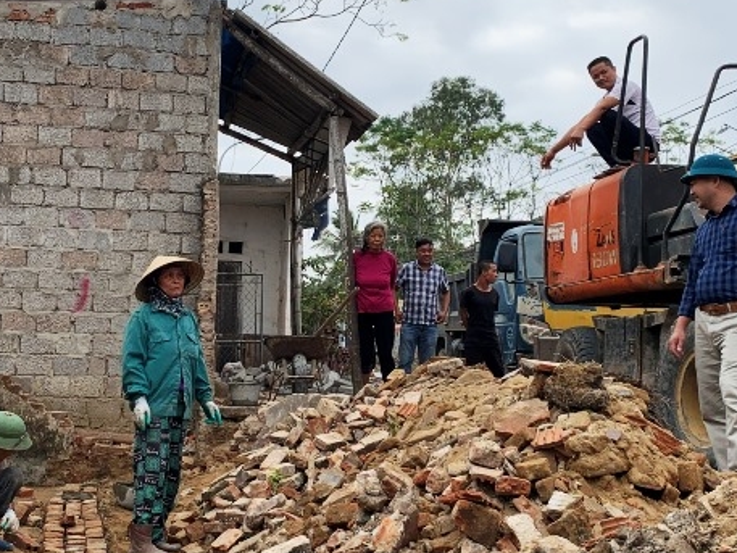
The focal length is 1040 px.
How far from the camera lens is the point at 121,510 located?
800cm

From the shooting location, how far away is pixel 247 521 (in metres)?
6.30

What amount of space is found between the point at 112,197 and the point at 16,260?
3.49 feet

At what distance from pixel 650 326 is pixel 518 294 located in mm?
6040

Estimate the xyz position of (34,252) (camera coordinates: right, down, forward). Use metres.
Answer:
(-3.12, -0.23, 9.52)

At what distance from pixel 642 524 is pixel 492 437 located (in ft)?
4.08

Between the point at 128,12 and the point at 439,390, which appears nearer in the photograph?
the point at 439,390

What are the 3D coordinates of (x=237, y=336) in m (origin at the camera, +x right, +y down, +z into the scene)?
(-1.91, 0.87, 15.19)

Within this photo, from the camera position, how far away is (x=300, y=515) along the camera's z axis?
6.07 meters

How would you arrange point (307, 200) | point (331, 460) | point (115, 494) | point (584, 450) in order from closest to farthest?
point (584, 450)
point (331, 460)
point (115, 494)
point (307, 200)

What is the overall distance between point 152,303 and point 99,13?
4.45 m

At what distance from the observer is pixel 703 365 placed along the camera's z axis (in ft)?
17.8

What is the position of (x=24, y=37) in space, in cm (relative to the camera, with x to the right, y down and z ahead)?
(-326, -227, 966)

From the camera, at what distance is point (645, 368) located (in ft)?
24.4

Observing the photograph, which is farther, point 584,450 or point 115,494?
point 115,494

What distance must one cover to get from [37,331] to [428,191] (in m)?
21.2

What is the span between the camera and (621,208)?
756 centimetres

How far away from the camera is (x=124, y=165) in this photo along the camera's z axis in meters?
9.76

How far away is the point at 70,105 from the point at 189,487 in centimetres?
386

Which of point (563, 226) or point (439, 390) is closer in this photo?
point (439, 390)

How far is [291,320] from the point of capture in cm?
1604

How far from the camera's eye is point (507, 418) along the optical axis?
5085mm

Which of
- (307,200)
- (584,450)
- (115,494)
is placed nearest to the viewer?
(584,450)
